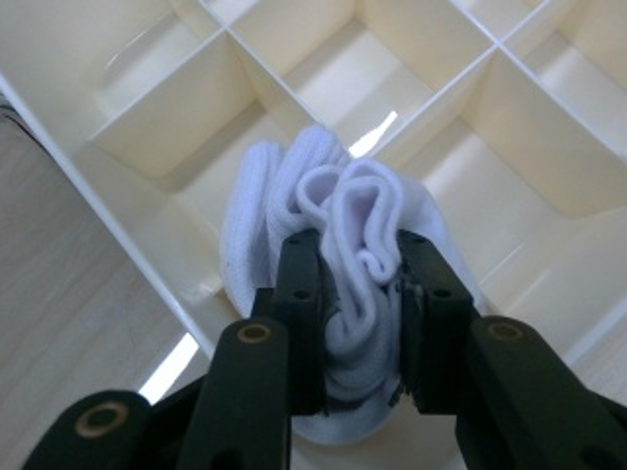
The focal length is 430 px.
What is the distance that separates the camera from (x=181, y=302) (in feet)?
0.31

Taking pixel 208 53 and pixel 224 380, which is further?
pixel 208 53

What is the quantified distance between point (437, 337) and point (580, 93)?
150mm

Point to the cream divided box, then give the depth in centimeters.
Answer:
(147, 118), 14.4 centimeters

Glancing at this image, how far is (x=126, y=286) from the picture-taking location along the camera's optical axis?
0.18 metres

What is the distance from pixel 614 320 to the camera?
0.09 meters

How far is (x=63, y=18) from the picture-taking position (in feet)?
0.53

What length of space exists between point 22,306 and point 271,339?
16.0 centimetres

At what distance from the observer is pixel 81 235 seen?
0.594 feet

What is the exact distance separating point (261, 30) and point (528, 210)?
0.12 m

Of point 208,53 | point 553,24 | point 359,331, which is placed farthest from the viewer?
point 553,24

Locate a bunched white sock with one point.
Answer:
(336,208)

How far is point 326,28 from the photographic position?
0.17 m

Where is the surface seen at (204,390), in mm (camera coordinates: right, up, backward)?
(-15, -21, -58)

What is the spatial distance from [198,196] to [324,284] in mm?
105

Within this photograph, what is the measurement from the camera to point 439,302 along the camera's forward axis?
0.07 meters

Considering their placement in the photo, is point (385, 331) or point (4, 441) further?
point (4, 441)

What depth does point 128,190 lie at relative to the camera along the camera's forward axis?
130 millimetres

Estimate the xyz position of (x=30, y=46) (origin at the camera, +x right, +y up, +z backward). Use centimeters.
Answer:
(-10.1, 6.7, -15.2)
